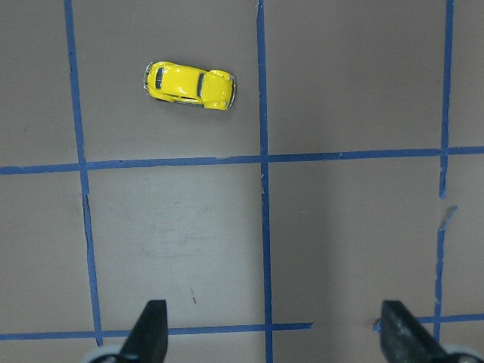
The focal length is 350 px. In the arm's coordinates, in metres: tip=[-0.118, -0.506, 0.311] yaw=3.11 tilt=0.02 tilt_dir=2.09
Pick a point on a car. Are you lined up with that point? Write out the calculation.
Car: at (170, 82)
Going straight down, the gripper lands at: (251, 197)
Error right in the image: about -0.101 m
Error up in the image: about 0.149 m
Image right, in the arm's axes = (cos(yaw), sin(yaw)) = (cos(3.11), sin(3.11)) = (-1.000, 0.032)
Image up, in the arm's axes = (-sin(yaw), cos(yaw)) = (-0.032, -1.000)
Move = error right * image right + error up * image up = -0.101 * (-1.000, 0.032) + 0.149 * (-0.032, -1.000) = (0.096, -0.152) m
Goal = tip + move = (-0.118, -0.506) + (0.096, -0.152) = (-0.022, -0.658) m
Distance to move = sqrt(0.096^2 + (-0.152)^2) = 0.180 m
Lined up (within 0.02 m)? 0.180 >= 0.02, so no
